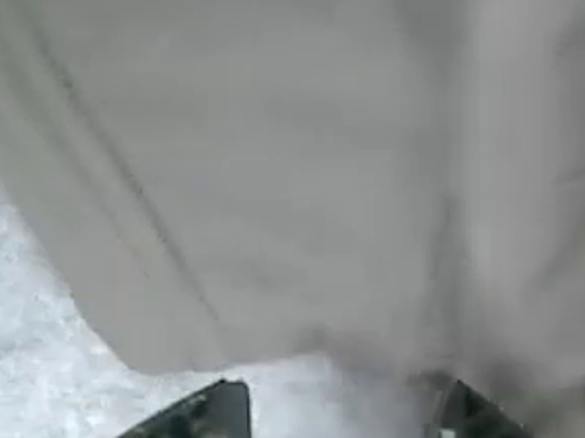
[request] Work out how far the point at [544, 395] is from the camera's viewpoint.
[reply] 15 cm.
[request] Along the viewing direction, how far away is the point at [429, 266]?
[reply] 15 cm.
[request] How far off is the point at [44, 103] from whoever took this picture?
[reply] 14 cm.
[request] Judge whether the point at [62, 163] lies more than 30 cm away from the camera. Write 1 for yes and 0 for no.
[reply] 0
